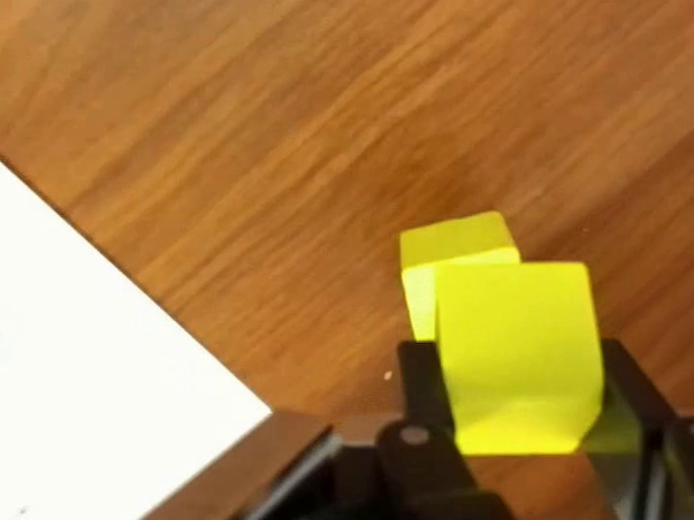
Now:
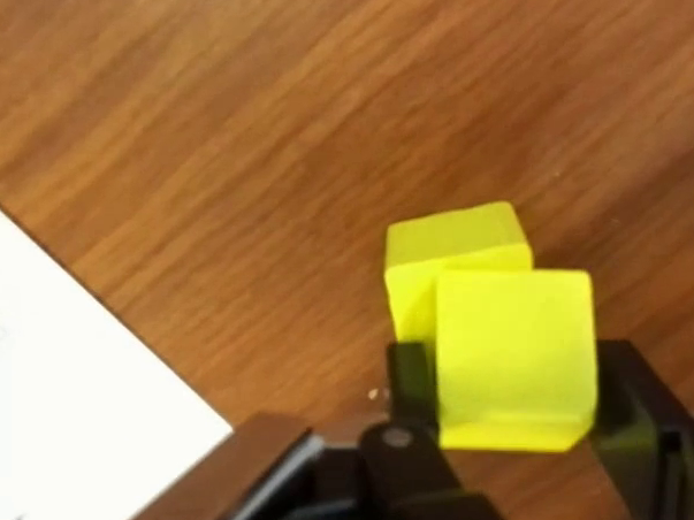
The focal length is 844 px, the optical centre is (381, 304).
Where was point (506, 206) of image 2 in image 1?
[498, 215]
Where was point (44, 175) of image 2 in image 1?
[114, 200]
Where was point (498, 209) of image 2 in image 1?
[491, 218]
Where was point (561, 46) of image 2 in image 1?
[539, 91]
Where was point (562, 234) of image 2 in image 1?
[542, 241]
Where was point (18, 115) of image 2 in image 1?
[94, 152]
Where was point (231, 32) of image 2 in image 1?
[272, 83]
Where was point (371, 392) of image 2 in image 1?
[386, 374]
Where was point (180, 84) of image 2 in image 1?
[229, 125]
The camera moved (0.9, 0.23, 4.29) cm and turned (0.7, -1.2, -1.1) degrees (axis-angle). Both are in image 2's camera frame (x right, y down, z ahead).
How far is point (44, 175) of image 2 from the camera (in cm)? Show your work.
Match in image 1: (114, 200)
Lens distortion: small
Corrected for the turn = (114, 200) rotated by (-0.7, 1.2, 1.1) degrees = (136, 206)
Disparity in x = 136 − 44 = 92 px
Pixels from centre = 136 − 381 = -245 px
Depth = (focal length × move right − pixels from centre × move ahead) ÷ disparity = (844 × 0.9 − (-245) × 4.29) ÷ 92 = (759.6 − (-1051.05)) ÷ 92 = 1810.65 ÷ 92 = 19.7 cm
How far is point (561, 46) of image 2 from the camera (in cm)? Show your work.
Match in image 1: (539, 91)
Lens distortion: small
Corrected for the turn = (539, 91) rotated by (-0.7, 1.2, 1.1) degrees = (561, 104)
Disparity in y = 104 − 46 = 58 px
Pixels from centre = 104 − 304 = -200 px
Depth = (focal length × move down − pixels from centre × move ahead) ÷ disparity = (844 × 0.23 − (-200) × 4.29) ÷ 58 = (194.12 − (-858)) ÷ 58 = 1052.12 ÷ 58 = 18.1 cm
